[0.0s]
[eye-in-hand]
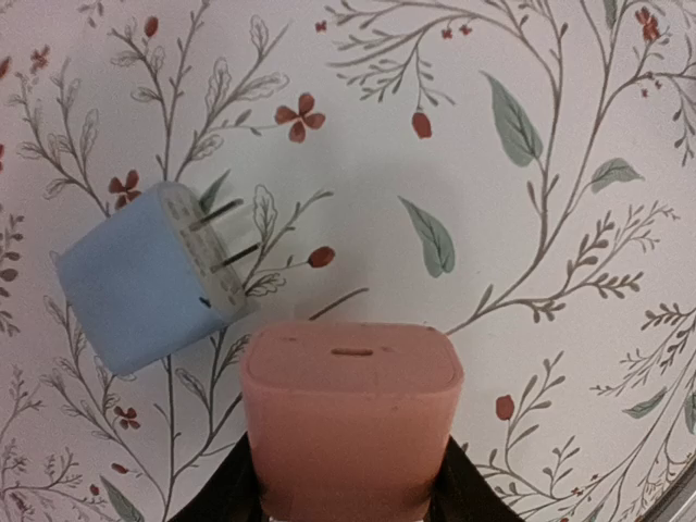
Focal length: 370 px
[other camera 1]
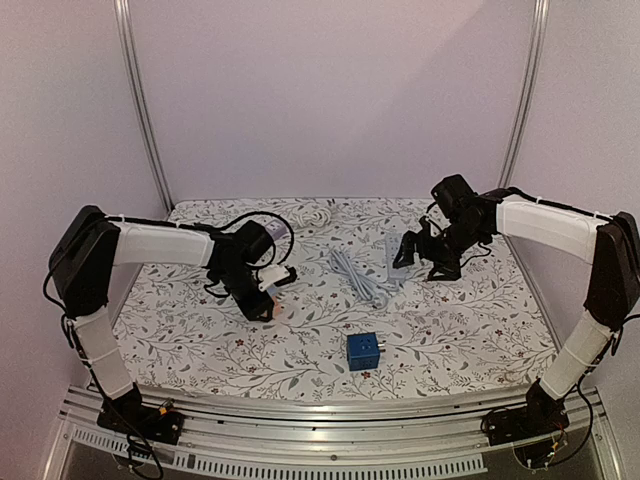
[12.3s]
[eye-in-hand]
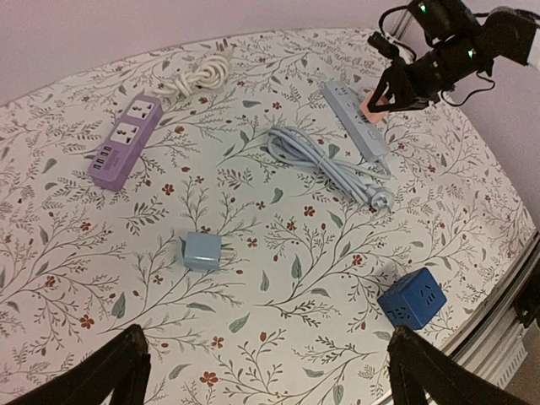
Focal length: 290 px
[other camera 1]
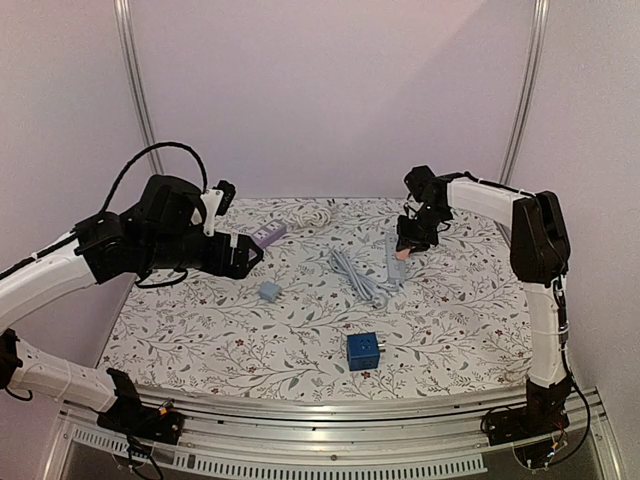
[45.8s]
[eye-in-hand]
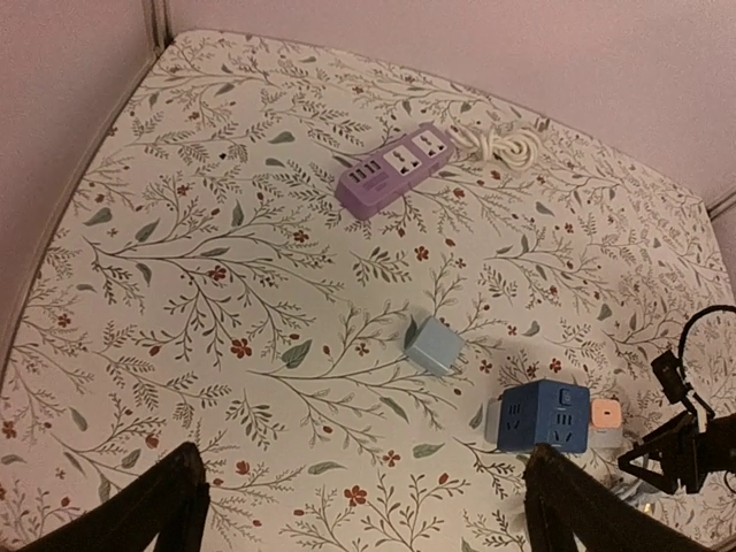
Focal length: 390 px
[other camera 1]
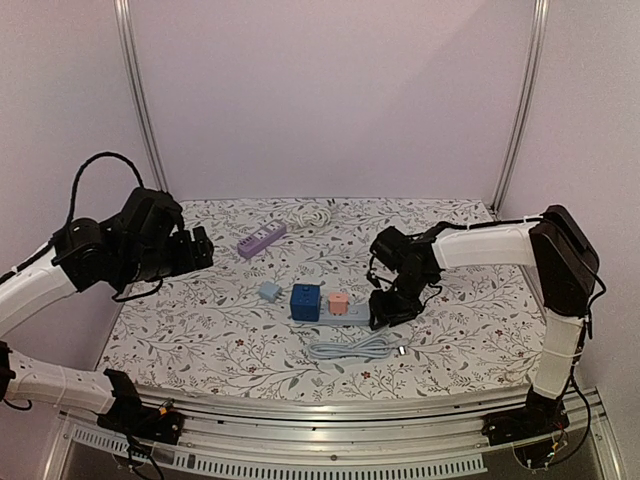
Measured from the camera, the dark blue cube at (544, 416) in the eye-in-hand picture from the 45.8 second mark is 27.6 cm away.
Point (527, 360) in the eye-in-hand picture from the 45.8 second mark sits 39.0 cm from the camera.
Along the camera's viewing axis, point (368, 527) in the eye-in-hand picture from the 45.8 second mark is 28.8 cm out.
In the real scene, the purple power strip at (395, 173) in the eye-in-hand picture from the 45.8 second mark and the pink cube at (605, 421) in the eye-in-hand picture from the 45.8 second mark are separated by 33.2 cm, point to point.
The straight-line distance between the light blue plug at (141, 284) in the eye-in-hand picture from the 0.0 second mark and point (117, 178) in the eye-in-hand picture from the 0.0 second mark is 4.7 cm.
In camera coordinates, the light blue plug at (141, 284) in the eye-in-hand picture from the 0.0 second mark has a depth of 8.4 cm.
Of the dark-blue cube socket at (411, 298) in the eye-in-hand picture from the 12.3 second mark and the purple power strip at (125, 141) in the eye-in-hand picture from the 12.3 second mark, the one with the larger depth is the purple power strip.
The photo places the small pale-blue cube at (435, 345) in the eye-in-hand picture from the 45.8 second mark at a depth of 34.4 cm.
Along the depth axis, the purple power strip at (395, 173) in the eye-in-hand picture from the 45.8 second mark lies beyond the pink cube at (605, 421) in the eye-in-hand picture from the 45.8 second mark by 11.0 cm.
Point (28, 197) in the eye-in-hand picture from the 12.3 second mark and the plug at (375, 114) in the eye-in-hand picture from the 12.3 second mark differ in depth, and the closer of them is point (28, 197) in the eye-in-hand picture from the 12.3 second mark.
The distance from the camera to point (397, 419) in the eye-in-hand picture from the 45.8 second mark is 33.5 cm.
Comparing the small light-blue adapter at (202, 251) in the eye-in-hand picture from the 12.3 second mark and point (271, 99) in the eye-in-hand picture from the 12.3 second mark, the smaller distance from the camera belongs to the small light-blue adapter at (202, 251) in the eye-in-hand picture from the 12.3 second mark.
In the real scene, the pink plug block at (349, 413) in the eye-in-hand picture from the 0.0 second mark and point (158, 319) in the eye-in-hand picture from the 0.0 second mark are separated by 5.6 cm, point to point.
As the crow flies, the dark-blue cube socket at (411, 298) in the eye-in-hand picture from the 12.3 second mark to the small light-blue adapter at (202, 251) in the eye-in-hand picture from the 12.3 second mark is 25.7 cm.
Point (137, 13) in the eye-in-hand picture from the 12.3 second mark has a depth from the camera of 41.9 cm.
